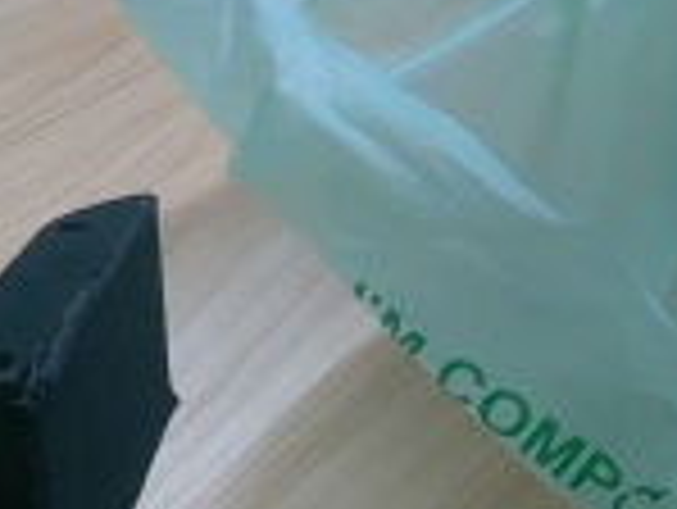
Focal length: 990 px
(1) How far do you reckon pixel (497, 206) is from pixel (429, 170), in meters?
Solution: Close to 0.011 m.
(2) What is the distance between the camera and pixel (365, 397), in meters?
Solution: Somewhere near 0.248 m.
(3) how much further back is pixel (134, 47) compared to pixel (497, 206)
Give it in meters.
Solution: I'd say 0.228 m.
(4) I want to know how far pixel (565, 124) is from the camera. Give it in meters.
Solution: About 0.153 m.
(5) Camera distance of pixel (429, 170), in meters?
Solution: Maybe 0.136 m.
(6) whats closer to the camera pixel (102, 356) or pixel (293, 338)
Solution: Pixel (102, 356) is closest.
